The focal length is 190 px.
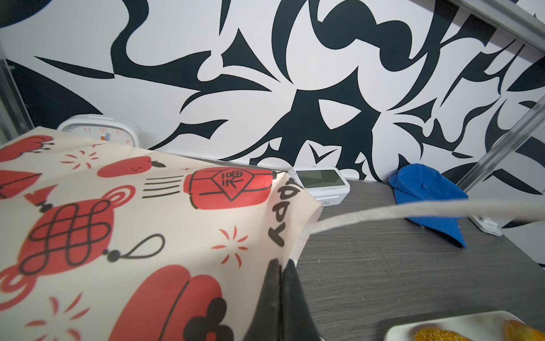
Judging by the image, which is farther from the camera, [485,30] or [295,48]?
[485,30]

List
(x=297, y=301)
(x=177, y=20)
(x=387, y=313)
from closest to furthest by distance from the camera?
(x=297, y=301) → (x=387, y=313) → (x=177, y=20)

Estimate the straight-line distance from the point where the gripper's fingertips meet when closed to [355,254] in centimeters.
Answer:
30.1

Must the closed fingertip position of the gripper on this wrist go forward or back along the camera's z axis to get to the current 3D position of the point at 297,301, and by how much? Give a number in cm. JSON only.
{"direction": "back", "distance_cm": 2.5}

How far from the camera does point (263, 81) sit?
1.273 feet

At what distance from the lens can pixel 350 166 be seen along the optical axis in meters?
0.561

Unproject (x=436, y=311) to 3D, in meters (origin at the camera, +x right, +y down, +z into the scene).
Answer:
(0.250, 0.222, 0.302)

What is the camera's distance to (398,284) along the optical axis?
32.1 cm

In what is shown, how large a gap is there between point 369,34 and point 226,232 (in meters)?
0.429

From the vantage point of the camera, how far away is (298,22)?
0.343 m

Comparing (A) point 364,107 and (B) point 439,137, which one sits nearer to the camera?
(A) point 364,107

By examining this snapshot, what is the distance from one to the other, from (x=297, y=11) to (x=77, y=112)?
0.440 meters

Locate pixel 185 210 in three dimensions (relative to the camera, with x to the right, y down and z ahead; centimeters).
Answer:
(-7.2, 3.4, 14.5)

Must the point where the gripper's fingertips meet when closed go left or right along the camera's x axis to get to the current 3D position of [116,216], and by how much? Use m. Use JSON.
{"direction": "left", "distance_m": 0.117}

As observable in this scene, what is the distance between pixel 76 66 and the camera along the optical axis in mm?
318

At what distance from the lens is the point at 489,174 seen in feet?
2.118

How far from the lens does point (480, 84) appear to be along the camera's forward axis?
1.599 ft

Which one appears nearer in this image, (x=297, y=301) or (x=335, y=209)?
(x=297, y=301)

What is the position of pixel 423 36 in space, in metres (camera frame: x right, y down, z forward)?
(0.300, -0.245, 0.396)

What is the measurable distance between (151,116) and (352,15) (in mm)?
430

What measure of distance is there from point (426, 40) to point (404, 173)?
32.9 centimetres

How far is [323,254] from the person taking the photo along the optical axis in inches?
12.73

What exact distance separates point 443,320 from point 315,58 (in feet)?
1.529

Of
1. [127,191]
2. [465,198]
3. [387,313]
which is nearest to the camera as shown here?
[127,191]

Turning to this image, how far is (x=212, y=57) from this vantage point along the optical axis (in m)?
0.349

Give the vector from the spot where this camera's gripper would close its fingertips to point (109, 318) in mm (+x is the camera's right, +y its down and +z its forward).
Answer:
(-86, 24, 4)

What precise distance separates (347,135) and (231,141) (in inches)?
11.74
